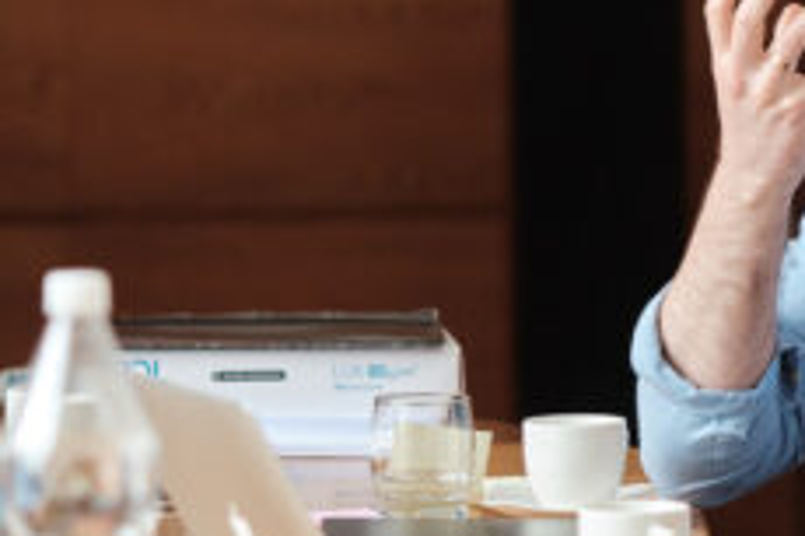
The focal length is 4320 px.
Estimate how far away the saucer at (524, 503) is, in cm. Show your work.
Opposite edges: (482, 495), (653, 495)
Real size ≈ 13.6 cm
Size in the image = 653 - 482 = 171 px
Depth = focal length * real size / size in the image = 4320 * 13.6 / 171 = 343.6 cm
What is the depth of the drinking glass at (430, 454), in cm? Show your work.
Opposite edges: (423, 393), (423, 516)
Real size ≈ 9.4 cm
Size in the image = 516 - 393 = 123 px
Depth = focal length * real size / size in the image = 4320 * 9.4 / 123 = 330.1 cm
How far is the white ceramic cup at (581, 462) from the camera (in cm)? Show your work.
Opposite edges: (521, 450), (629, 450)
Real size ≈ 8.3 cm
Size in the image = 629 - 521 = 108 px
Depth = focal length * real size / size in the image = 4320 * 8.3 / 108 = 332.0 cm
